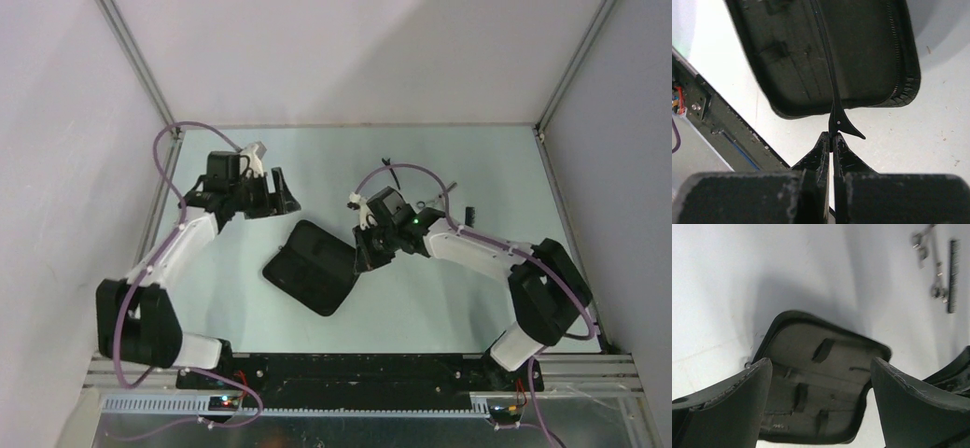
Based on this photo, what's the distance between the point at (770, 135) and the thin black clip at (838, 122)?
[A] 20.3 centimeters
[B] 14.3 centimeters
[A] 20.3 centimeters
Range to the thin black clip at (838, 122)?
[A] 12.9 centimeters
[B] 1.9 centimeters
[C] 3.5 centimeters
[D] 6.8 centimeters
[A] 12.9 centimeters
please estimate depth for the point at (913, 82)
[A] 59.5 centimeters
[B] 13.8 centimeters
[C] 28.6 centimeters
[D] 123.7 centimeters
[B] 13.8 centimeters
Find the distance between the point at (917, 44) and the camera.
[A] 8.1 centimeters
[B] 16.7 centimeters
[B] 16.7 centimeters
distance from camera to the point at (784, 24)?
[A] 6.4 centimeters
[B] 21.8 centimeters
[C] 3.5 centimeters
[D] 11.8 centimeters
[B] 21.8 centimeters
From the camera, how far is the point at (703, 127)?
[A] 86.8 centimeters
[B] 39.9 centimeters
[B] 39.9 centimeters
